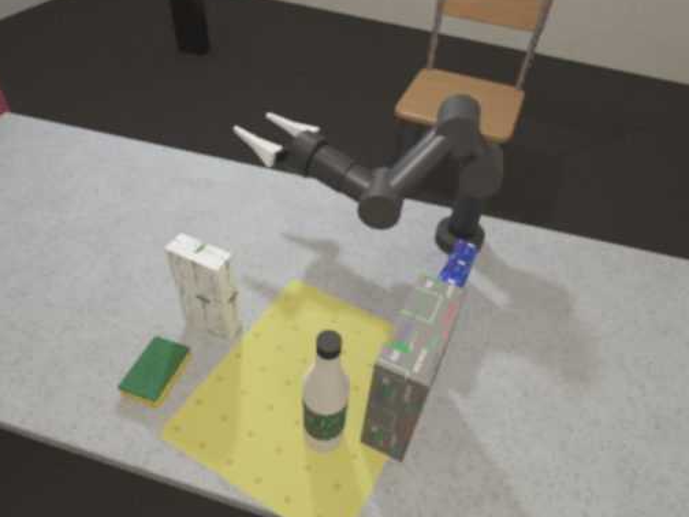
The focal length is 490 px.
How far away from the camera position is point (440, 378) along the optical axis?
2.579 feet

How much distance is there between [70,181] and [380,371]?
88.3cm

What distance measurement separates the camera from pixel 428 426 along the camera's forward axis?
0.727 m

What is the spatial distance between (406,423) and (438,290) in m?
0.171

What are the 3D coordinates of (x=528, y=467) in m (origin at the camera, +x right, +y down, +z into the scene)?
(0.260, 0.295, 0.693)

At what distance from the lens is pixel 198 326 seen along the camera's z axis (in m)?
0.821

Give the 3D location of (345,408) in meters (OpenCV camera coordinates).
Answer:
(0.001, 0.191, 0.622)

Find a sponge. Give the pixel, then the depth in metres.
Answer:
(155, 372), 0.733 metres

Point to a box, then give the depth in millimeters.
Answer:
[205, 286], 726 millimeters

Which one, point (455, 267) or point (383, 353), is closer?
point (383, 353)

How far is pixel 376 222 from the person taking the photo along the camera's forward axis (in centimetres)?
83.8

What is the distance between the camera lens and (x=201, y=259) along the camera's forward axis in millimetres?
698

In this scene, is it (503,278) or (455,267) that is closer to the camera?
(455,267)

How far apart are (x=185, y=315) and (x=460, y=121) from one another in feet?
1.803

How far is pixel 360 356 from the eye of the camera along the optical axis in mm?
805

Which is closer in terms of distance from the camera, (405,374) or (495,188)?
(405,374)

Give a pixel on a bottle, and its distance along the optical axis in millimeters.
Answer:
[326,395], 584 millimeters

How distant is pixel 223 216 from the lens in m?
1.028

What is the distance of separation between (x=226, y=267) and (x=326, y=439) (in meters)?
0.278

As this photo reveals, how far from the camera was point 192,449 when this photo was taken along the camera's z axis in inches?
26.81
